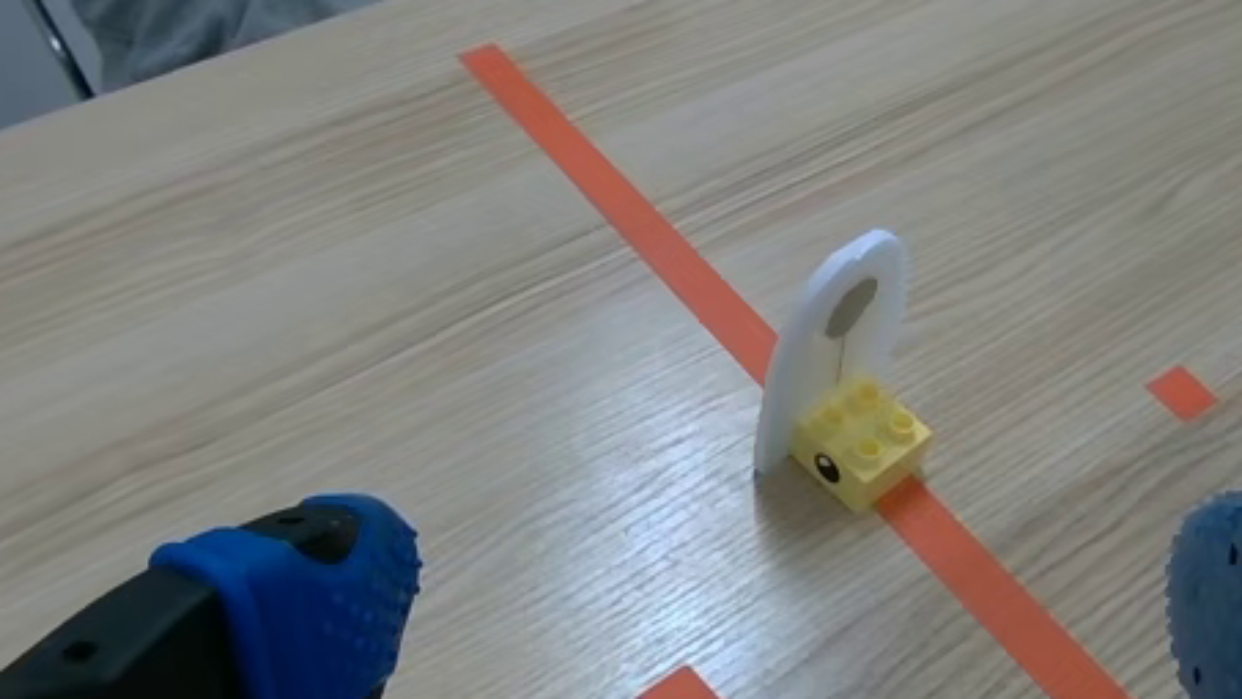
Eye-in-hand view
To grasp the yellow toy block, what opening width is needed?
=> 1.4 in or so.
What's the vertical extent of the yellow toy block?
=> It's 0.9 in tall.
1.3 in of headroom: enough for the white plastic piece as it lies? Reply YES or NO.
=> NO
